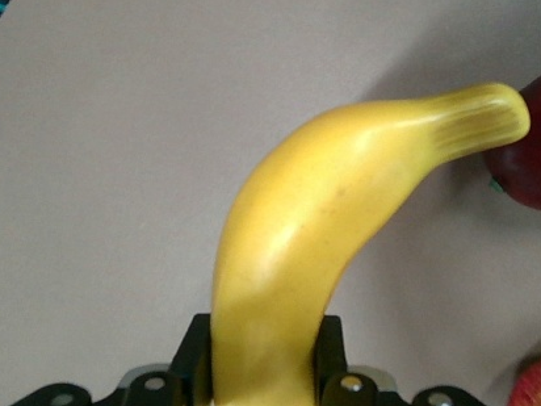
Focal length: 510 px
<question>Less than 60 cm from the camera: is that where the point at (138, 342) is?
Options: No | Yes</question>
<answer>Yes</answer>
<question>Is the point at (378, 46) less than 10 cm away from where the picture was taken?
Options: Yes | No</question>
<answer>No</answer>
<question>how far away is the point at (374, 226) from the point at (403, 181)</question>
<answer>1.4 cm.</answer>
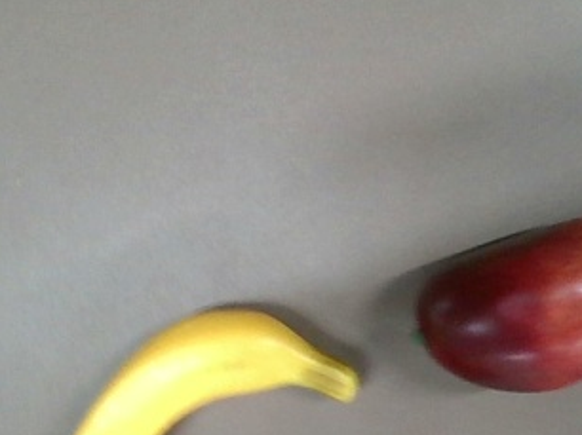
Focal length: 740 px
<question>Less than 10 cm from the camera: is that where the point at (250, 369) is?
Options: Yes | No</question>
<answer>No</answer>
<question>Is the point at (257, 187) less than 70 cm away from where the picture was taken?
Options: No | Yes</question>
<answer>Yes</answer>
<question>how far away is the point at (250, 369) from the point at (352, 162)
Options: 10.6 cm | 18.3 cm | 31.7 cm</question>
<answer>10.6 cm</answer>
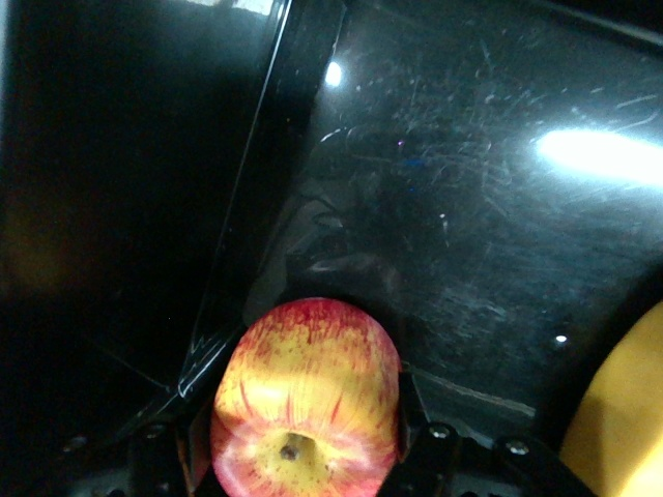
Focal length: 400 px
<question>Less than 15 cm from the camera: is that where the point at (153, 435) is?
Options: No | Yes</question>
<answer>Yes</answer>
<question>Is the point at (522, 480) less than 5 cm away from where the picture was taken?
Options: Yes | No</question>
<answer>No</answer>
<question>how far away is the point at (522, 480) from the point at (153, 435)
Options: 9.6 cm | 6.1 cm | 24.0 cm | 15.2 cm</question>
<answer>9.6 cm</answer>
